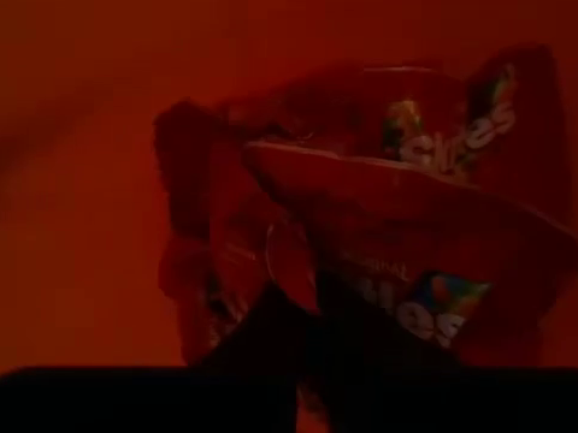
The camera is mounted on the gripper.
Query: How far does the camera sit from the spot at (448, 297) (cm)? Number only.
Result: 11.4
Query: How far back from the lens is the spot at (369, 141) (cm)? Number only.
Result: 11.6
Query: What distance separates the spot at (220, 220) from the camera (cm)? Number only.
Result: 10.9
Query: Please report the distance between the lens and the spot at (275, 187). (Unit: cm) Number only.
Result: 10.8
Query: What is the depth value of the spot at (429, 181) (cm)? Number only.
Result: 10.7
